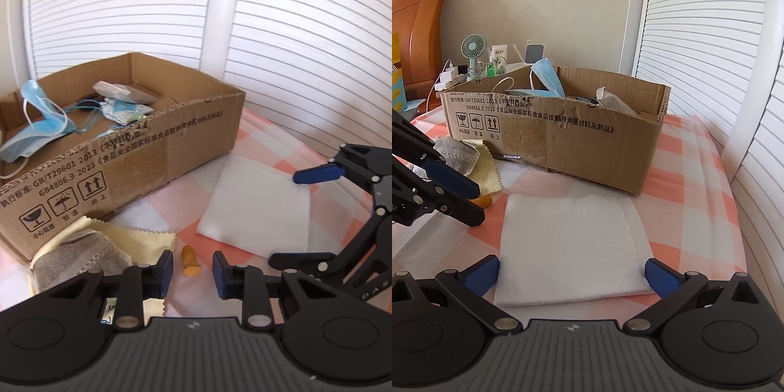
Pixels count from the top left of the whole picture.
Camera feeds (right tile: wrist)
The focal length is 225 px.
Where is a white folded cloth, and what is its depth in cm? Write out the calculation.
Location: (571, 241)
Edge pixels: (499, 250), (650, 249)
Size in pixels = √((650 - 499)² + (250 - 249)²) = 151 px
Actual size ≈ 11.4 cm
Distance = focal length · actual size / size in pixels = 225 · 11.4 / 151 = 17.0 cm
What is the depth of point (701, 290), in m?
0.08
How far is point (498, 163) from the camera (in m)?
0.24
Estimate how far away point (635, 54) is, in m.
0.80
